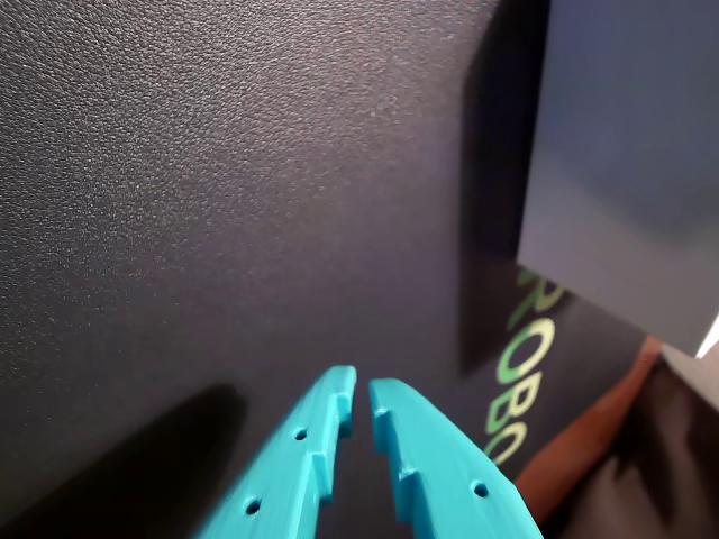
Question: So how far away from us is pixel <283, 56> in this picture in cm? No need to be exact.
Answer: 9

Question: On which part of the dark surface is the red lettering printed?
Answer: The lettering is yellow-green, not red.

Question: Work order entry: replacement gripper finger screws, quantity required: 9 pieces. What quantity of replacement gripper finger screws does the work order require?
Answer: The work order requires 9 pieces.

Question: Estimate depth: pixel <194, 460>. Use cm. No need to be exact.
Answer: 13

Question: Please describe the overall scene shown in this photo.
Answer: The photo is a close view of a dark, finely textured surface, with a two-fingered gripper reaching in from the bottom edge. A plain greyish, flat-sided object stands at the upper right and casts a dark shadow, and partly visible printed lettering appears below it. The lower right corner is blurred and contains an orange-brown strip.

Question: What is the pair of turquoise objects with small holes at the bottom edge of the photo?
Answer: The gripper's fingers.

